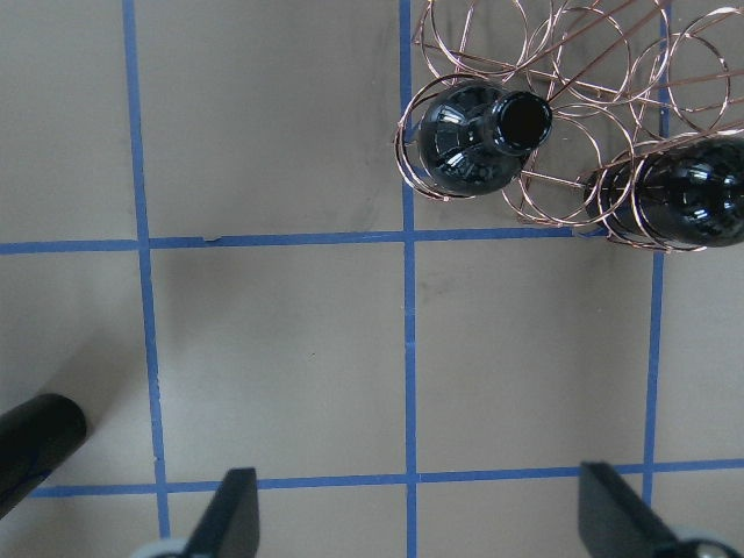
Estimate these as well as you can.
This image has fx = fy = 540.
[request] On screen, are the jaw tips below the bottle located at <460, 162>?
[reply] yes
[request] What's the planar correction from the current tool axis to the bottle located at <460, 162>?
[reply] right 0.040 metres; up 0.109 metres
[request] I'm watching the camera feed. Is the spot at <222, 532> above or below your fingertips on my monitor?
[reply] below
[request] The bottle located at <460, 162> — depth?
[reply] 0.327 metres
